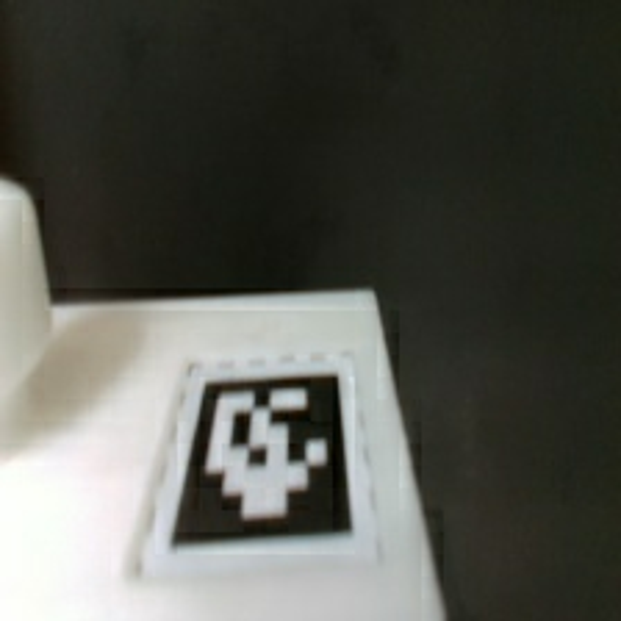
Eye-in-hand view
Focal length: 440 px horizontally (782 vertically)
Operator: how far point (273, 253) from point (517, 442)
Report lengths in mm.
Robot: Roughly 86 mm
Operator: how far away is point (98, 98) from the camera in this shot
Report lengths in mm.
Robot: Roughly 117 mm
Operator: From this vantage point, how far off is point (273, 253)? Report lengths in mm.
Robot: Roughly 127 mm
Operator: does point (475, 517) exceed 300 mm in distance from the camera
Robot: Nope
